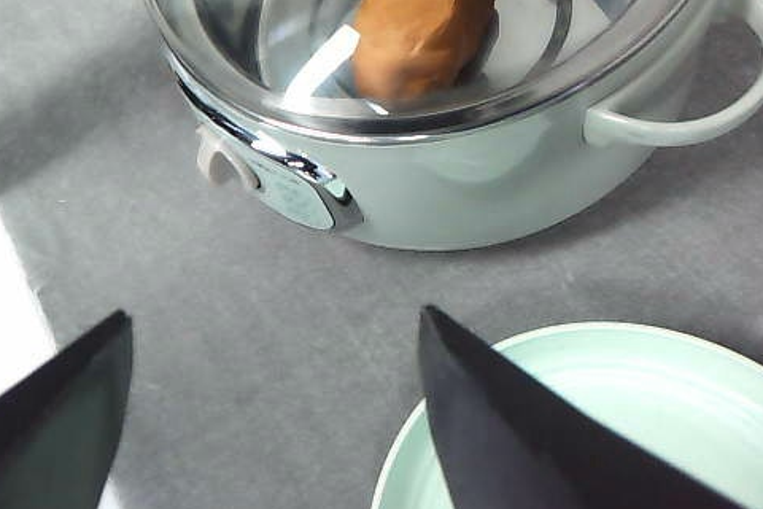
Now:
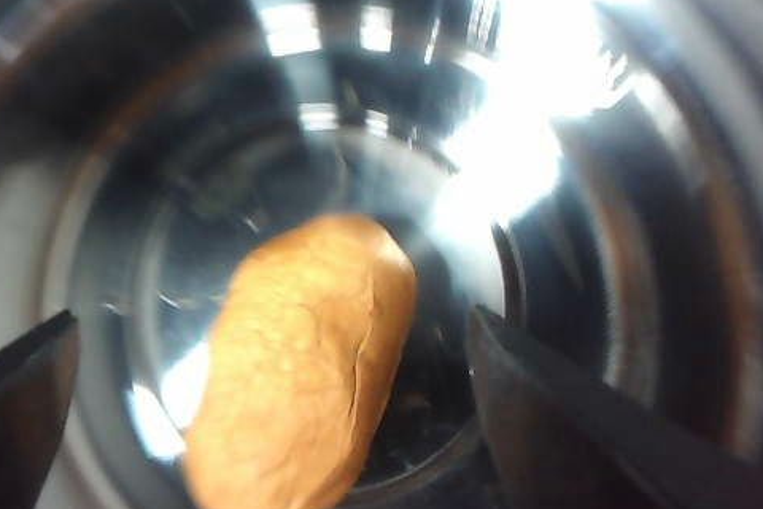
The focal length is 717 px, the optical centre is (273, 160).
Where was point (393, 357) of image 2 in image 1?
out of view
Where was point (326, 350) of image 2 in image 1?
out of view
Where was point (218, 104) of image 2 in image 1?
out of view
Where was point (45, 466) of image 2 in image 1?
on the gripper
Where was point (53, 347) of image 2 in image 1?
on the gripper
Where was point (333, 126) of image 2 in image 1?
out of view
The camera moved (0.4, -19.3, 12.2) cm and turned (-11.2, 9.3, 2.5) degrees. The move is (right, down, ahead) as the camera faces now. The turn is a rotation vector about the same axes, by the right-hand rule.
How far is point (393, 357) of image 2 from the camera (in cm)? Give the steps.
Same point in image 1: out of view, so can't triangulate
Estimated depth ≈ 19.0 cm
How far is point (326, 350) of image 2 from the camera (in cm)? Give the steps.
Same point in image 1: out of view, so can't triangulate
Estimated depth ≈ 17.7 cm
